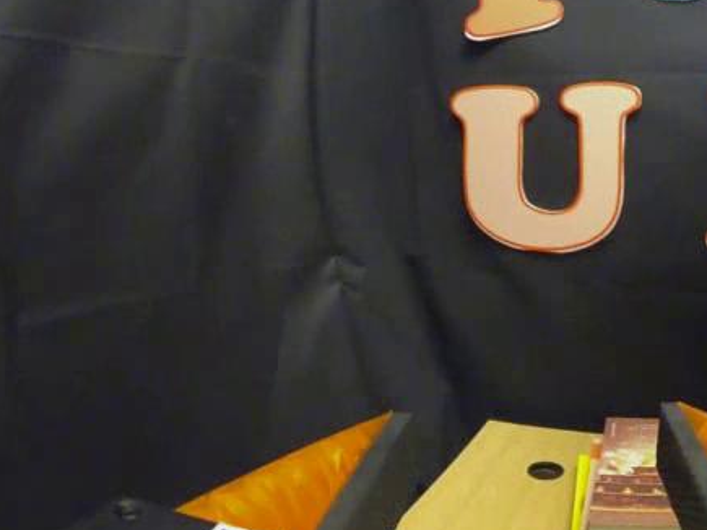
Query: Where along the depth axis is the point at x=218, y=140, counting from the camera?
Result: roughly 80.6 centimeters
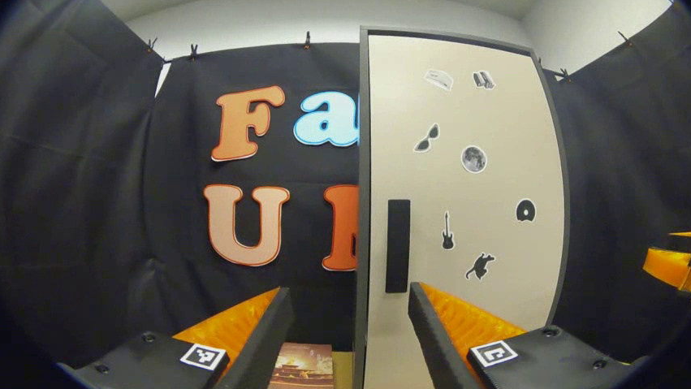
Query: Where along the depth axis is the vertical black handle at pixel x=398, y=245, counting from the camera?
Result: roughly 35.4 centimeters
